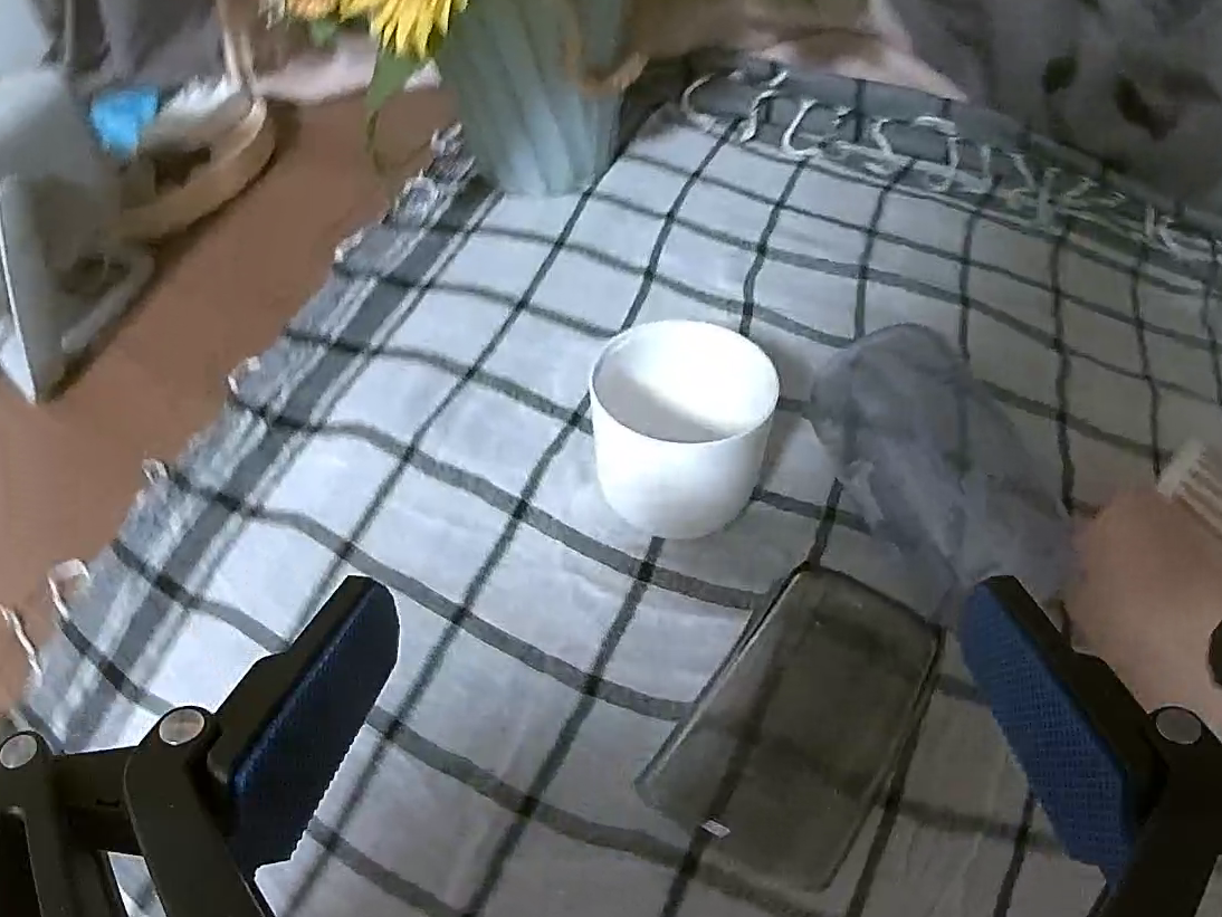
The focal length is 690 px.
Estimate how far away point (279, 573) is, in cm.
25.6
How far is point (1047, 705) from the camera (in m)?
0.076
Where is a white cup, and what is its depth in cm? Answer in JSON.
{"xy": [684, 397], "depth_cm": 25.6}
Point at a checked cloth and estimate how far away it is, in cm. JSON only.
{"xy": [485, 896], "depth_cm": 18.1}
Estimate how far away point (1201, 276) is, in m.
0.386
